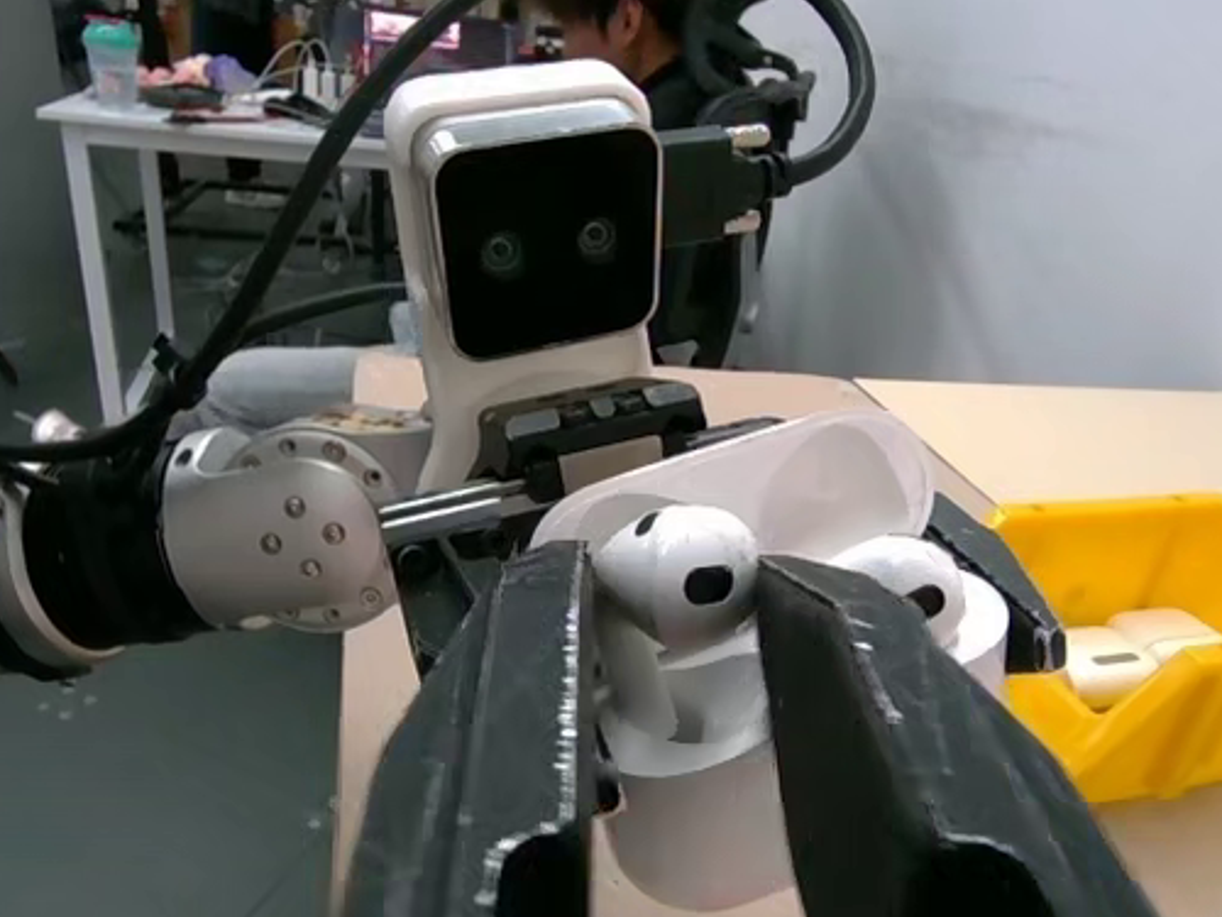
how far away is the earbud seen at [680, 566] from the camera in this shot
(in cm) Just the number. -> 10
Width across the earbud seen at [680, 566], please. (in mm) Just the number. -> 15
